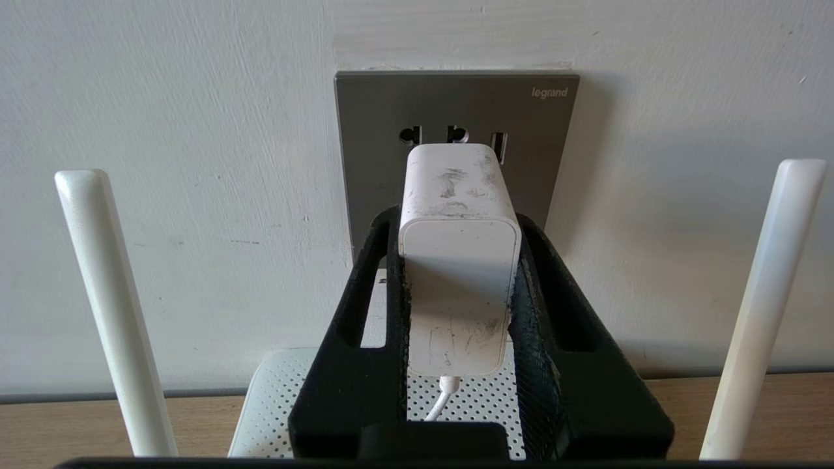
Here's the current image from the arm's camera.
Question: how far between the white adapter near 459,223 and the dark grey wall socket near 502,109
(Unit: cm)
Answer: 8.3 cm

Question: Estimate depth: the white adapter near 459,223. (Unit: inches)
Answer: 3.9 in

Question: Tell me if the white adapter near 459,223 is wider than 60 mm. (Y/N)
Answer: N

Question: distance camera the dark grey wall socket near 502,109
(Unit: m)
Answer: 0.164 m

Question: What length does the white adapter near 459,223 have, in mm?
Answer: 71 mm

